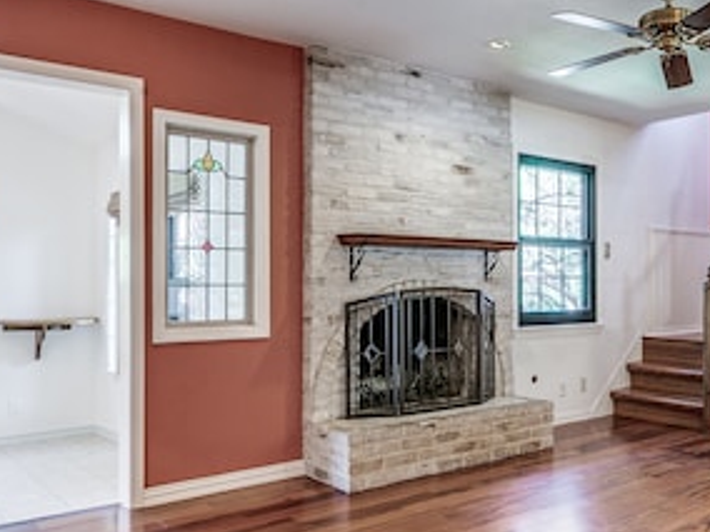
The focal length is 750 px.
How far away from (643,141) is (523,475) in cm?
371

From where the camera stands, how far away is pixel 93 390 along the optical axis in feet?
22.8

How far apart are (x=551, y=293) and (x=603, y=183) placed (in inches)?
44.9

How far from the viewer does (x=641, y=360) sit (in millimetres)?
6609

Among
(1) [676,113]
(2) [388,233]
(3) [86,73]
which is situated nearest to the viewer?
(3) [86,73]

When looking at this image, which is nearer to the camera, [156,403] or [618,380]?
[156,403]

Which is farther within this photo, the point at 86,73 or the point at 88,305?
the point at 88,305

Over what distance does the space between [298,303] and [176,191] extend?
98cm

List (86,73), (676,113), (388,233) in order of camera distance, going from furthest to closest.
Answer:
1. (676,113)
2. (388,233)
3. (86,73)

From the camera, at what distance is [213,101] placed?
467 cm

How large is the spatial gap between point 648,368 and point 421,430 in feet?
8.60

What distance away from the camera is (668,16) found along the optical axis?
10.6 ft

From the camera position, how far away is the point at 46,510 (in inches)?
180

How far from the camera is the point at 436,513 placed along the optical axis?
3.94 m

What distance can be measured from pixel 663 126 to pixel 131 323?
16.9ft

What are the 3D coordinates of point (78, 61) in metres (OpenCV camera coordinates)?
(-1.36, -1.06, 4.29)

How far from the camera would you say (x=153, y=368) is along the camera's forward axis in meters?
4.48

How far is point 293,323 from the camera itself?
491 cm

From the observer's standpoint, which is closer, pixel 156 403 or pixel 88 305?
pixel 156 403

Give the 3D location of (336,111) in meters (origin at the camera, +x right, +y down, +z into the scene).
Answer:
(-0.08, -0.99, 4.94)

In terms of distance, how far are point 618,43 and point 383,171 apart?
1.74 metres

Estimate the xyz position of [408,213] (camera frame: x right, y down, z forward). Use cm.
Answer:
(40, -36, 521)

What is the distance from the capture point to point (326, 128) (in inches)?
193
